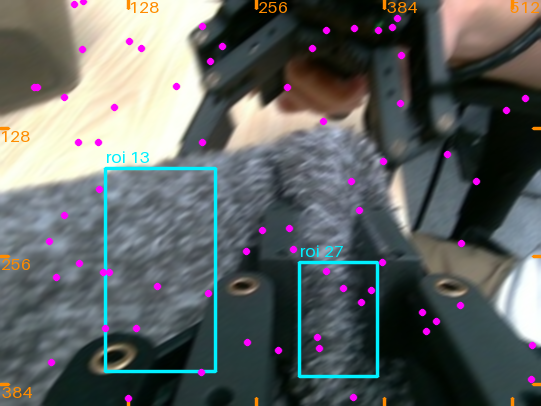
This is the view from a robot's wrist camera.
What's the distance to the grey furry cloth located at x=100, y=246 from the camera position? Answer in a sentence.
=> It's roughly 8.8 centimetres from the lens.
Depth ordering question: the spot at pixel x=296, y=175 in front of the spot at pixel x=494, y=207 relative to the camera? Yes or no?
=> Yes
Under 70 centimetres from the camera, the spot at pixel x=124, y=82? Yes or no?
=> Yes
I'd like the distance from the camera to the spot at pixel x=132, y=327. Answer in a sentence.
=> The depth is 8.5 centimetres.
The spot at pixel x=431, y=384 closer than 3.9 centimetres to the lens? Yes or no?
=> No
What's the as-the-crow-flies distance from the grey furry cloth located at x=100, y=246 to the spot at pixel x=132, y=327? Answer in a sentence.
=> That's roughly 2.0 centimetres.
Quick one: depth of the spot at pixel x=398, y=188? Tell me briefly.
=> Depth: 29.3 centimetres.
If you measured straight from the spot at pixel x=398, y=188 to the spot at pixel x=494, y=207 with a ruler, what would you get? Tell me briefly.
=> About 26.6 centimetres.
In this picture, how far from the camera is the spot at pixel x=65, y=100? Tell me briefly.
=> Maybe 30.6 centimetres.
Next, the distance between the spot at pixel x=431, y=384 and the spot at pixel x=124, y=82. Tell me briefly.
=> Around 34.0 centimetres, point to point.
